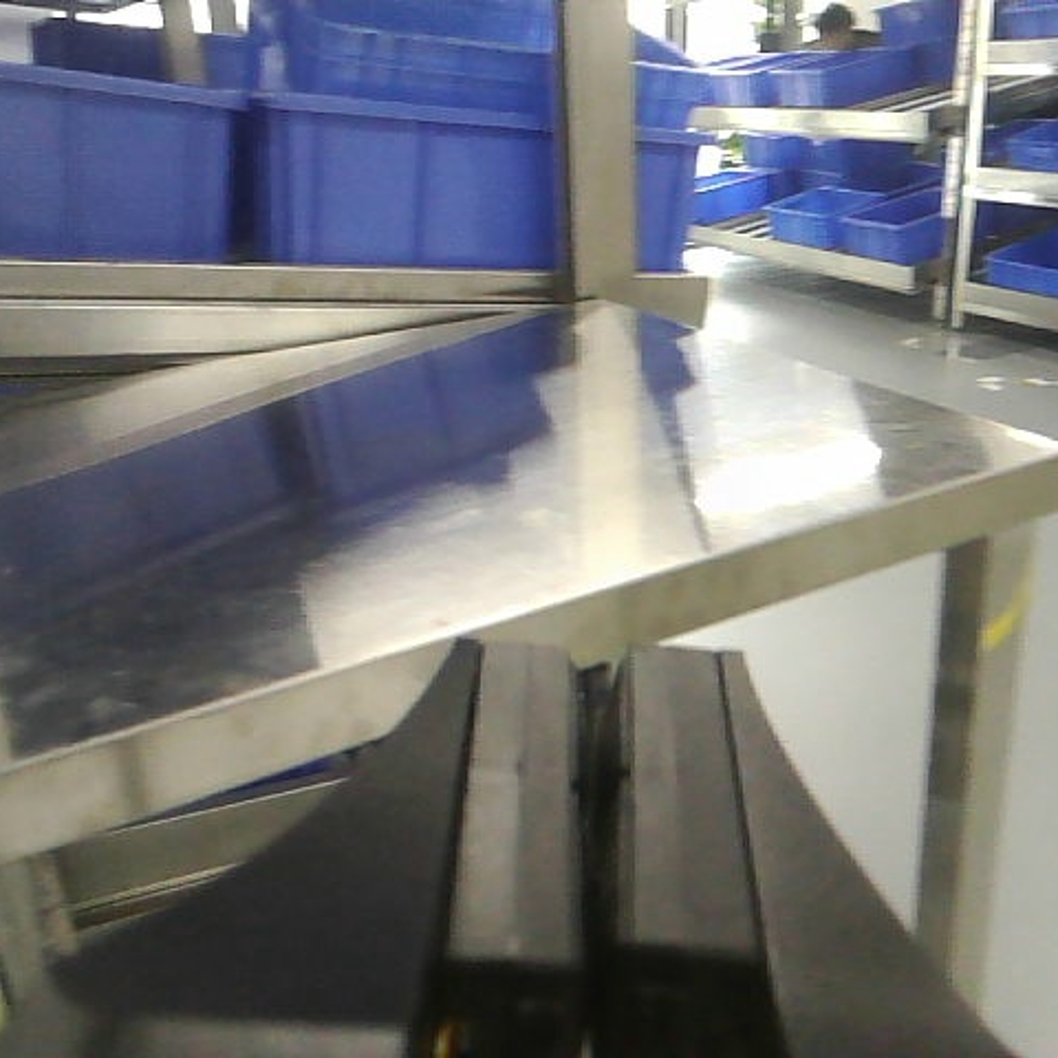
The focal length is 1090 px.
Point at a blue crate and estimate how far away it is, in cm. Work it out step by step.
Position in the image: (12, 159)
Opposite edges: (51, 257), (64, 70)
Apparent size = sqrt((64 - 51)**2 + (257 - 70)**2) = 187 px
Real size ~ 14.6 cm
Depth = focal length * real size / apparent size = 1090 * 14.6 / 187 = 85.1 cm
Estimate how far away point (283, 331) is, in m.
0.890
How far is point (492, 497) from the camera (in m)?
0.576
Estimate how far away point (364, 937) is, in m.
0.068
